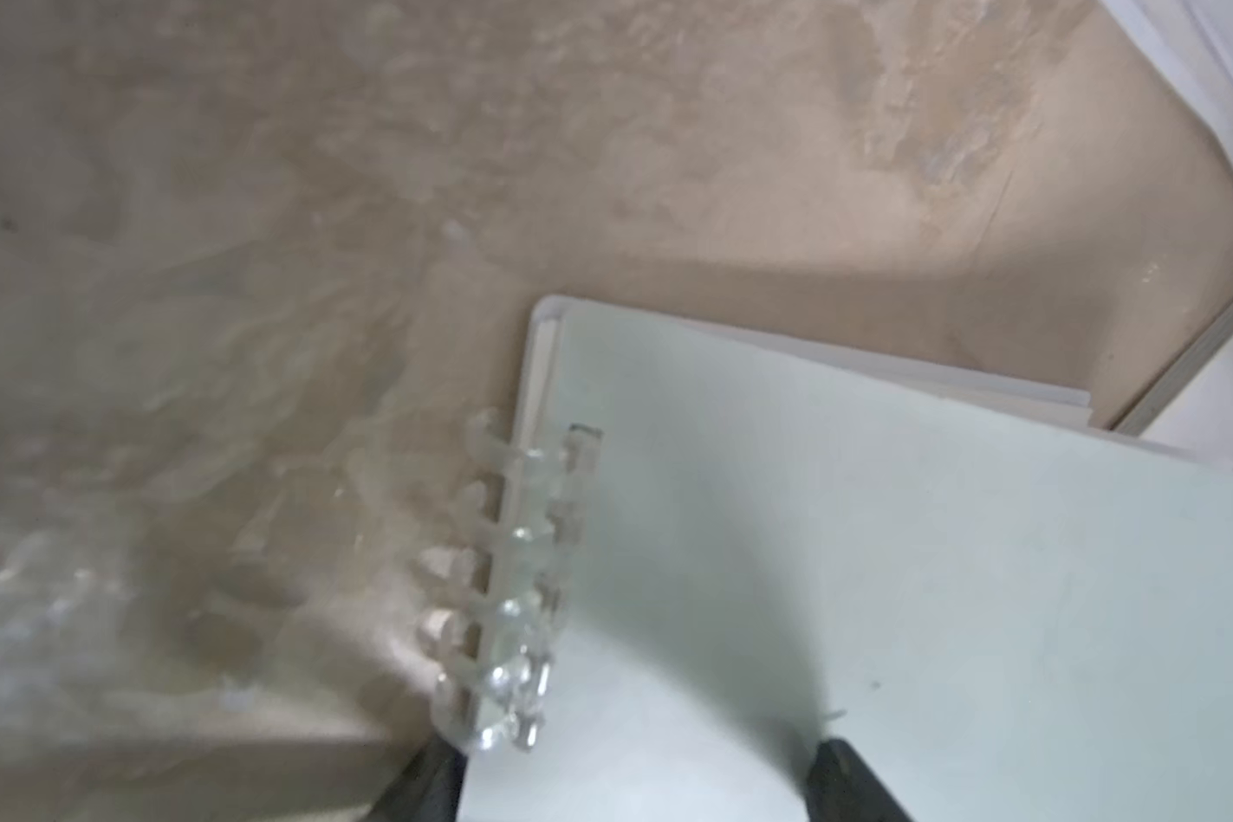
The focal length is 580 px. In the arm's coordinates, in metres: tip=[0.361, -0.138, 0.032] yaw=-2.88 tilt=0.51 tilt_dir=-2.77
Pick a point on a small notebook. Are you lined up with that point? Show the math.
Small notebook: at (1117, 647)
Where the gripper would land: (645, 768)
Error right in the picture ≈ 0.095 m
Error up in the picture ≈ 0.002 m
Picture right, in the arm's axes = (cos(yaw), sin(yaw)) = (cos(-2.88), sin(-2.88)) = (-0.966, -0.259)
Picture up, in the arm's axes = (-sin(yaw), cos(yaw)) = (0.259, -0.966)
Move = error right * picture right + error up * picture up = 0.095 * (-0.966, -0.259) + 0.002 * (0.259, -0.966) = (-0.091, -0.027) m
Target = tip + move = (0.361, -0.138) + (-0.091, -0.027) = (0.270, -0.165) m
Length of the move = sqrt((-0.091)^2 + (-0.027)^2) = 0.095 m
Lined up (within 0.02 m)? 0.095 >= 0.02, so no
